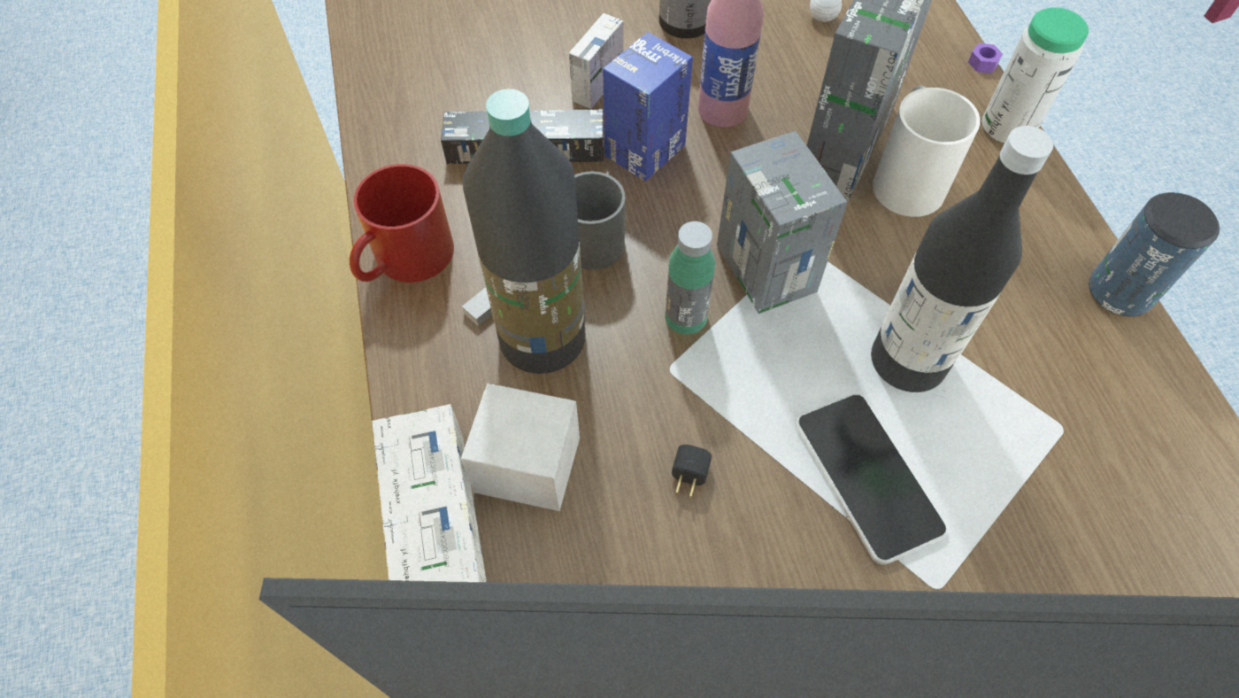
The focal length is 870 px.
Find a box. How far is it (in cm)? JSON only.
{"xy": [594, 59], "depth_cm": 99.5}
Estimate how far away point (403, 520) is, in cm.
71.4
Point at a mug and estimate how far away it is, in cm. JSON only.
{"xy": [401, 206], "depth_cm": 93.5}
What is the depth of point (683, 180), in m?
0.990
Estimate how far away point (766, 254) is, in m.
0.822
